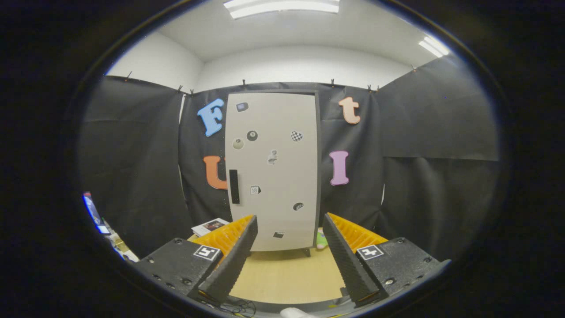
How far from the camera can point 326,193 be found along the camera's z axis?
113.1cm

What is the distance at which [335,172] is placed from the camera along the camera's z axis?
1.11 metres

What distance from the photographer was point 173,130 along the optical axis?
1.03 metres

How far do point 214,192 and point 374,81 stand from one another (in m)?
2.03

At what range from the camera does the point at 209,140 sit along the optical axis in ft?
3.70

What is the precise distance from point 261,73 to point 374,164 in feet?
4.89

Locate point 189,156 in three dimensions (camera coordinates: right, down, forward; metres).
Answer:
(-0.882, -0.086, 1.098)

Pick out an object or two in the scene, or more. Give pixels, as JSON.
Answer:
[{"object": "booklet", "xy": [210, 226]}, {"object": "black vertical handle", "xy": [234, 186]}, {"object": "light wooden floor", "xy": [287, 274]}, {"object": "tall pale grey shoe cabinet", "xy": [273, 172]}, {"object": "lit screen", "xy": [93, 213]}]

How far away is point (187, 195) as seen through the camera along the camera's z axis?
111.5 centimetres

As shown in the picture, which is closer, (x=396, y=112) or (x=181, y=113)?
(x=396, y=112)

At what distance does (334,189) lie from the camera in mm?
1133

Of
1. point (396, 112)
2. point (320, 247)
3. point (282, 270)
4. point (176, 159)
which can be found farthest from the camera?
point (176, 159)

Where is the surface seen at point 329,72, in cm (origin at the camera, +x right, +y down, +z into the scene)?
(43.5, -107.1, 113.5)

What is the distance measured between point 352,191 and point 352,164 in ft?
0.88

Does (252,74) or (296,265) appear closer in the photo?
(296,265)

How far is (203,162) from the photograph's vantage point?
1.13 m

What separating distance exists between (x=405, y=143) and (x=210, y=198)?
1665 millimetres

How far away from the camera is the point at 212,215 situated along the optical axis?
1.10 metres
